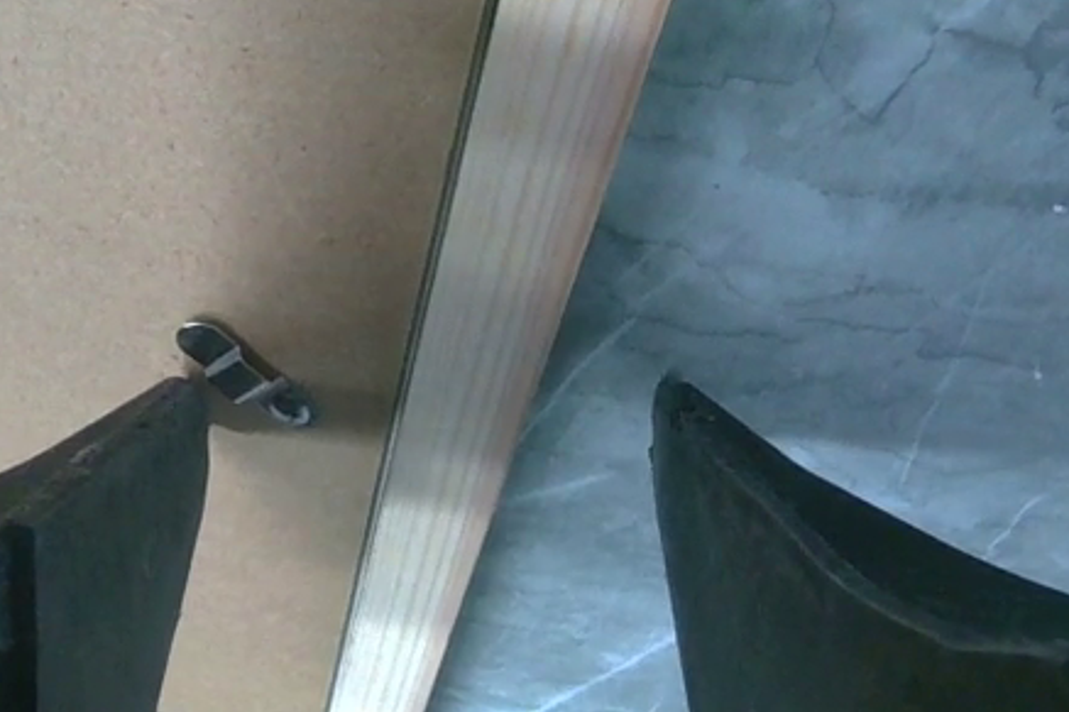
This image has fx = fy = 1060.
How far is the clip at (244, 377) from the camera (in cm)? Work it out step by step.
Actual size: about 2.3 cm
Opposite edges: (181, 326), (306, 428)
Apparent size = sqrt((306 - 181)^2 + (428 - 326)^2) = 161 px
Depth = focal length * actual size / apparent size = 1060 * 2.3 / 161 = 15.1 cm
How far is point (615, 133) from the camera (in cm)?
10.5
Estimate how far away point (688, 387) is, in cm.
13.6
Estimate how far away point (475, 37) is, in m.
0.12
